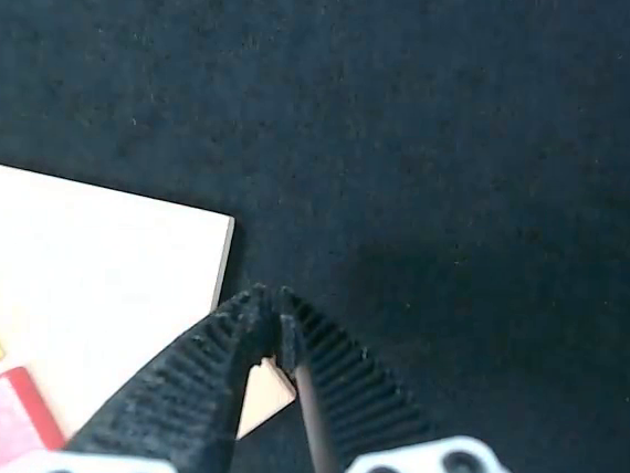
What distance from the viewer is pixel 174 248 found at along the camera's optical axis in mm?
154

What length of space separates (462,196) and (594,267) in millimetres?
45

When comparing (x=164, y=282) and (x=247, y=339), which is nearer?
(x=247, y=339)

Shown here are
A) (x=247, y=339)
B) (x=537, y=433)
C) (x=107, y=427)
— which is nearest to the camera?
(x=107, y=427)

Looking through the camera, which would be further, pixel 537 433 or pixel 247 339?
pixel 537 433

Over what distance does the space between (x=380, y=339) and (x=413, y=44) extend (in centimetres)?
9.2

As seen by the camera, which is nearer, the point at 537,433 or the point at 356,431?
the point at 356,431

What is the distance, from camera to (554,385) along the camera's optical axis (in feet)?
0.50

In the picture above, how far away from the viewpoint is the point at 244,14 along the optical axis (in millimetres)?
158

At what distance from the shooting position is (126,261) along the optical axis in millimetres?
155

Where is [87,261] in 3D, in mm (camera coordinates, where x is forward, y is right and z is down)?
(156, -71, 8)

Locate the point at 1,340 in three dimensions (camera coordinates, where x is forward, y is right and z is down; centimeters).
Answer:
(15.7, -9.8, 3.3)

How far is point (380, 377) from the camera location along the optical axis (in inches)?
3.91

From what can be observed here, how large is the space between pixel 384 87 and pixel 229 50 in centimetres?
5.0

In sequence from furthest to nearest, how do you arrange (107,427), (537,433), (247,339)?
(537,433), (247,339), (107,427)

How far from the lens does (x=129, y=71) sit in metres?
0.16

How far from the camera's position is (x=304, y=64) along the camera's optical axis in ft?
0.52

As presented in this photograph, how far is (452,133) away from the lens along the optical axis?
15.6 centimetres

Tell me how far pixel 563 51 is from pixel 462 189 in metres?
0.05

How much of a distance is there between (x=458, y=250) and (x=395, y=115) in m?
0.05

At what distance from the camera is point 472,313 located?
0.15m

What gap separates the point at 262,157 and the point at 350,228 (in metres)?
0.04

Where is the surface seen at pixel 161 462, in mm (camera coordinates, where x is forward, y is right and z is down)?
(77, -24, 35)
